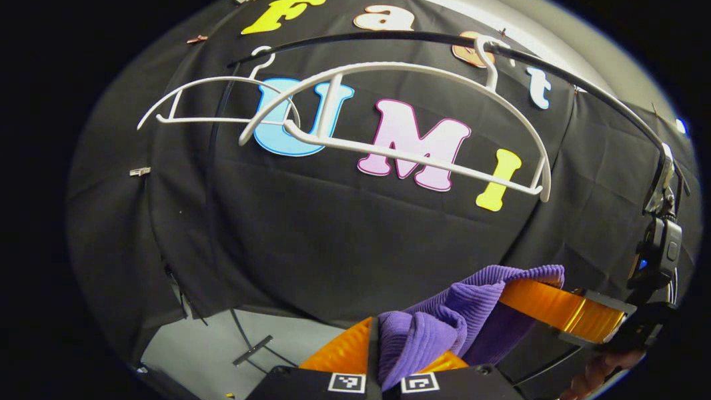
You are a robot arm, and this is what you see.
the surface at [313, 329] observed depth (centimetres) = 96.8
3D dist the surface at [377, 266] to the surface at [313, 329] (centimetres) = 64.2
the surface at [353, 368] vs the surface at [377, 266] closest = surface at [353, 368]
